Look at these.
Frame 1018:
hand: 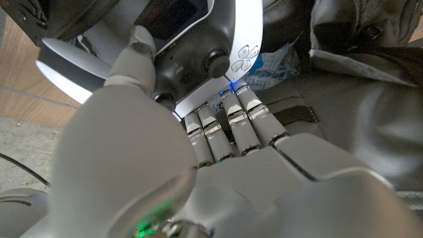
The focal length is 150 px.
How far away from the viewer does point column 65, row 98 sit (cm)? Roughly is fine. 40
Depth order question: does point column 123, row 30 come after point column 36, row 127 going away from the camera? no
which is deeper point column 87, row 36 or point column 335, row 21 point column 87, row 36
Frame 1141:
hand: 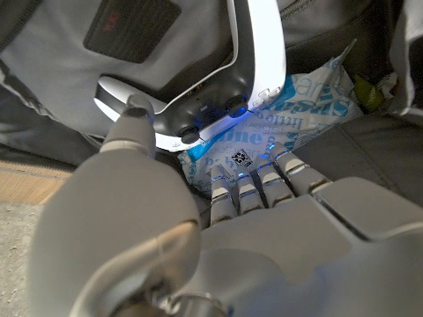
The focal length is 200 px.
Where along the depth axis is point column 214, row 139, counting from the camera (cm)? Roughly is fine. 25
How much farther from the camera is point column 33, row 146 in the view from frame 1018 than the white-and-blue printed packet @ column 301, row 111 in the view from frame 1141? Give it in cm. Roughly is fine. 32
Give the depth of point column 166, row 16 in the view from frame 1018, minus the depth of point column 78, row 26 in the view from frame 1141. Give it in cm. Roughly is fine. 3
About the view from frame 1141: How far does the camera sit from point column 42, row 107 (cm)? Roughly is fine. 19
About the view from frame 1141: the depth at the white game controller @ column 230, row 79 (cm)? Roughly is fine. 15
